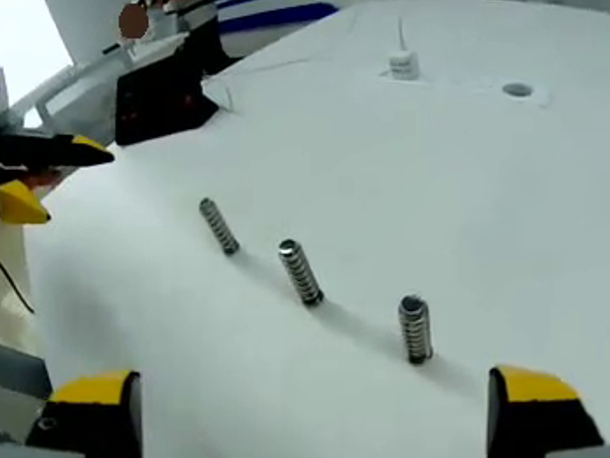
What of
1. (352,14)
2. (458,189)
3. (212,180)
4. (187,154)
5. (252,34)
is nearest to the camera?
(458,189)

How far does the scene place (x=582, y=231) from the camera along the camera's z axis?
22.1 centimetres

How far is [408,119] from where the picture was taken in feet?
1.330

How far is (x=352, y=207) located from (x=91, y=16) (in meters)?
4.648

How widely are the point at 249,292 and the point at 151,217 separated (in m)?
0.205

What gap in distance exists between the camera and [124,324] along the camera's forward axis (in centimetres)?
30.2

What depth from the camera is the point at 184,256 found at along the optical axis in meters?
0.347

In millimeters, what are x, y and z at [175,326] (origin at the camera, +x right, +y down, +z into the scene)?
(-107, 81, 284)

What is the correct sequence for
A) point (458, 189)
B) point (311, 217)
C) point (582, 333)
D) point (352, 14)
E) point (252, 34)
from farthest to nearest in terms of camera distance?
1. point (252, 34)
2. point (352, 14)
3. point (311, 217)
4. point (458, 189)
5. point (582, 333)

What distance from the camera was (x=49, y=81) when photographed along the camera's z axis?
10.612 ft

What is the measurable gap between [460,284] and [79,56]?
469.8 centimetres

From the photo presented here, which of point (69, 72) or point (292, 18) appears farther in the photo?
point (69, 72)

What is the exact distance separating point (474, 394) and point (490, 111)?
12.68 inches

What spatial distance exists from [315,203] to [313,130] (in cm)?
14.7

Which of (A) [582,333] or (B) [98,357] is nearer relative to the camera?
(A) [582,333]

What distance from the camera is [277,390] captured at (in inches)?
8.65

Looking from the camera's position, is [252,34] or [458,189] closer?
[458,189]

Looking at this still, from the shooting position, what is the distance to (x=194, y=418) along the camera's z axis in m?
0.217

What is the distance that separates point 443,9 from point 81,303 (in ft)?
3.181

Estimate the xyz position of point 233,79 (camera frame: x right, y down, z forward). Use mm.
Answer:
(-159, -325, 748)

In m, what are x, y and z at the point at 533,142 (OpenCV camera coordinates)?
(0.230, -0.083, 0.310)

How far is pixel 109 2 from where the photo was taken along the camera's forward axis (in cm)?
336.6

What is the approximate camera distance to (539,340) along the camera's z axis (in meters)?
0.184
